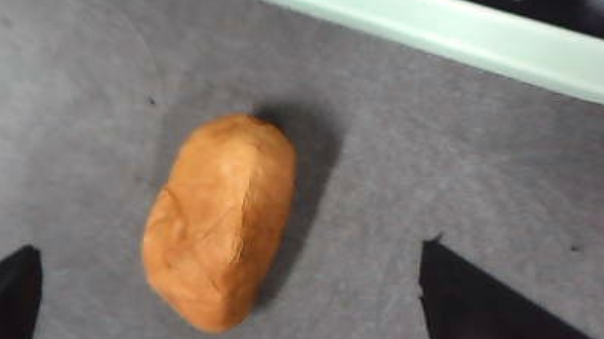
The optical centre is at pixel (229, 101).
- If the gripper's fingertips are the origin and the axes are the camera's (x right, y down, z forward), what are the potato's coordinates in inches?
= [-0.3, 0.8, 6.0]
